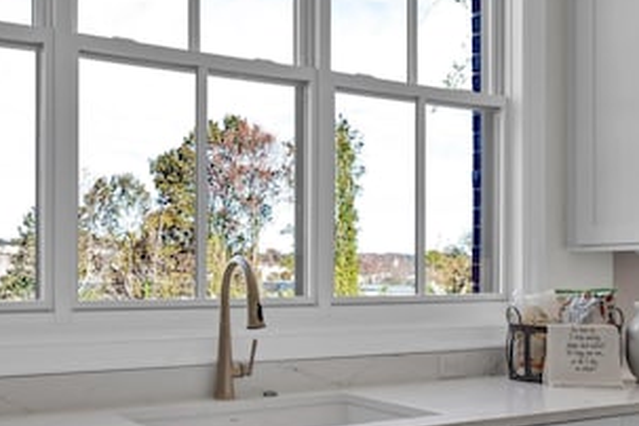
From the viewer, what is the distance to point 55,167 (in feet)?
6.67

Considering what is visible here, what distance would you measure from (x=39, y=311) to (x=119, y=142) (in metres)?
0.54

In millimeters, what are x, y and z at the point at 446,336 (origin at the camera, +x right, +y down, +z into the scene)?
(415, 418, 2695)

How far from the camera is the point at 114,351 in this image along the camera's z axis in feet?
6.63

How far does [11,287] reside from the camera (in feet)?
6.51

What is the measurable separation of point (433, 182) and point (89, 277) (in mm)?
1335

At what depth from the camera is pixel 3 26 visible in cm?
200

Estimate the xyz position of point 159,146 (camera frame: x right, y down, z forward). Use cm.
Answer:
(-47, -19, 228)

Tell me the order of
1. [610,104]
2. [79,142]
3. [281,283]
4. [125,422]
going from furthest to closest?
[610,104]
[281,283]
[79,142]
[125,422]

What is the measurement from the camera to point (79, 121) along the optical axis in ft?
6.96

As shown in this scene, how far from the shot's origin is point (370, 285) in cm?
269

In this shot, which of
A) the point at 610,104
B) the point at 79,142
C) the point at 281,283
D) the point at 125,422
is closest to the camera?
the point at 125,422

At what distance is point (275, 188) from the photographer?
2522mm

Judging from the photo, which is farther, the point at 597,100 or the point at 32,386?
the point at 597,100

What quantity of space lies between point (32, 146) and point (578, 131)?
197cm

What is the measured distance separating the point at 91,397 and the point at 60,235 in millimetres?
441

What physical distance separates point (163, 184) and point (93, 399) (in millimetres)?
665

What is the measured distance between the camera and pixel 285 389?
229 cm

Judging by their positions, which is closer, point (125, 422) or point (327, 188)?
point (125, 422)

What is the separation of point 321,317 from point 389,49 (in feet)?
3.20

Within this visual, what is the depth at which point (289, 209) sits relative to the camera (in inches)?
100

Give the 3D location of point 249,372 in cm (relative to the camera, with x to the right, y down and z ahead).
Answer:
(-19, 44, 215)
